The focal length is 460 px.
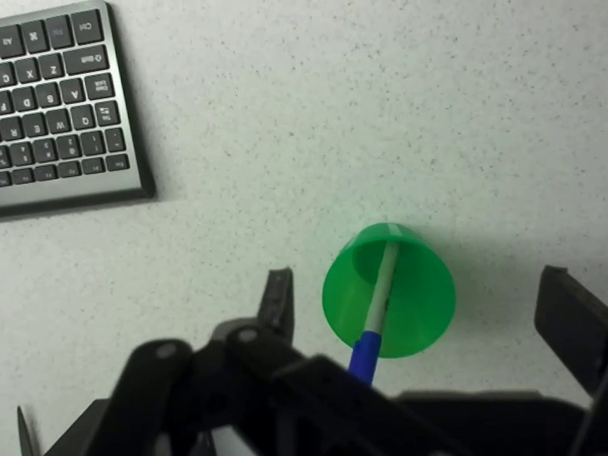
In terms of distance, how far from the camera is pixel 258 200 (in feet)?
1.140

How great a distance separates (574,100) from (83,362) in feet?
1.422

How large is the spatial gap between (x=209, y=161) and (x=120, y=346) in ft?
0.598

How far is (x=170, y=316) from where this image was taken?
387 millimetres

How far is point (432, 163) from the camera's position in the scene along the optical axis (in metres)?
0.322

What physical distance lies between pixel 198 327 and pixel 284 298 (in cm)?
26.7

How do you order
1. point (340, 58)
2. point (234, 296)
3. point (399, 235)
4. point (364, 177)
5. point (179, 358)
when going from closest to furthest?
point (179, 358)
point (399, 235)
point (340, 58)
point (364, 177)
point (234, 296)

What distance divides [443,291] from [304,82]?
16.7 cm

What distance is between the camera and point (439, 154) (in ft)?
1.048

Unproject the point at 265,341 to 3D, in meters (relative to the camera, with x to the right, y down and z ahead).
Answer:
(-0.009, 0.028, 0.114)

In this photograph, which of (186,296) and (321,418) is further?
(186,296)

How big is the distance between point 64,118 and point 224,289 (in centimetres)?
16.8

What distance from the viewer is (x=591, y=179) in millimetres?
308

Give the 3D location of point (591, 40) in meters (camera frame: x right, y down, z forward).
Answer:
(0.181, -0.118, 0.286)

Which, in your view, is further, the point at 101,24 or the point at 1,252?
the point at 1,252

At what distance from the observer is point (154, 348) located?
0.359 ft

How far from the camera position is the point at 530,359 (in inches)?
13.77

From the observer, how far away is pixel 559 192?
1.030 feet

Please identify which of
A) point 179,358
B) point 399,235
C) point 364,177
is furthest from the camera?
point 364,177

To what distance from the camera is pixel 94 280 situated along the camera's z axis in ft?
1.271

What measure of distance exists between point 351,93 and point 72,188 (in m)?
0.211

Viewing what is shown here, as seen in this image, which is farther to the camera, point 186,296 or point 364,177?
point 186,296

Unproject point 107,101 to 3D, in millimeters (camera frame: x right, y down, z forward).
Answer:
(-135, -88, 327)
